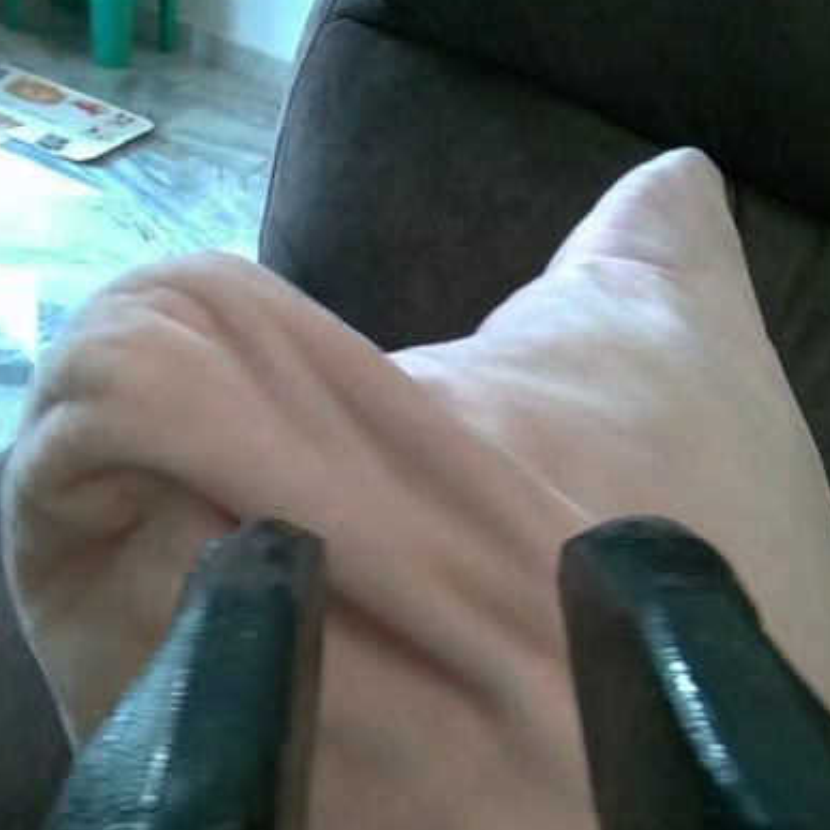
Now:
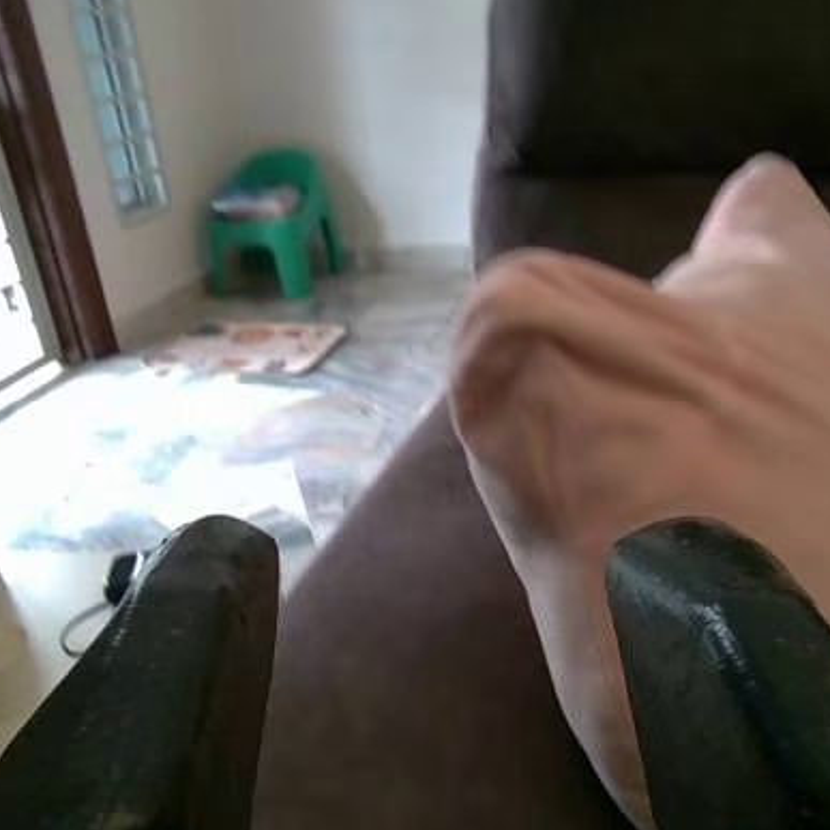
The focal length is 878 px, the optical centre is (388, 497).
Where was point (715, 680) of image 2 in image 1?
on the gripper
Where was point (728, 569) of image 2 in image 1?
on the gripper
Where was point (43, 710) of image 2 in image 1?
on the gripper
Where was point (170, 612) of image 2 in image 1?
on the gripper
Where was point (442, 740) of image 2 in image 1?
out of view
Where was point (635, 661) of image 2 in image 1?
on the gripper
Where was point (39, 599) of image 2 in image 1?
out of view
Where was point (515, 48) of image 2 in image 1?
out of view
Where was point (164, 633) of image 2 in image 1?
on the gripper
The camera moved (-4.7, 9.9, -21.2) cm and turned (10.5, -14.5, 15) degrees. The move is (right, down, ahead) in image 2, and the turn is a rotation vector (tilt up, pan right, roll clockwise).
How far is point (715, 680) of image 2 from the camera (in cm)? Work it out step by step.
In image 1: it moves with the camera, so can't triangulate
Depth by eye ≈ 7.2 cm
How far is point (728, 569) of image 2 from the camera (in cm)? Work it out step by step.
In image 1: it moves with the camera, so can't triangulate
Depth by eye ≈ 8.4 cm
